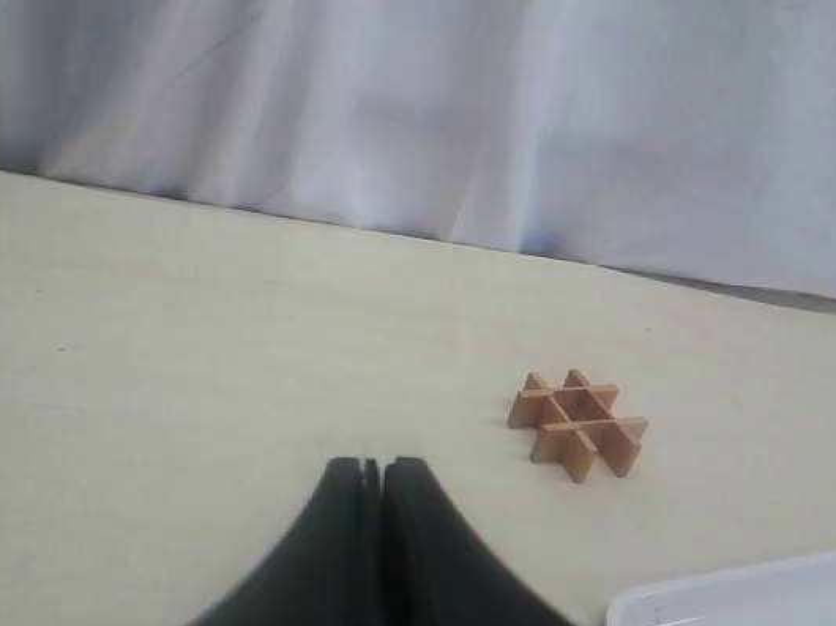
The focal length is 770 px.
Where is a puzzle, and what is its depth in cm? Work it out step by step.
Pixel: (576, 426)
Endpoints: (516, 395), (637, 453)
Size in pixels = sqrt((637 - 516)**2 + (453 - 395)**2) = 134 px
True size ~ 7.6 cm
Distance from the camera = focal length * true size / size in pixels = 770 * 7.6 / 134 = 43.7 cm
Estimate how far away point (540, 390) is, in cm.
47.4
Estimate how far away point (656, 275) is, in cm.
71.2
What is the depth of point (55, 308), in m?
0.484
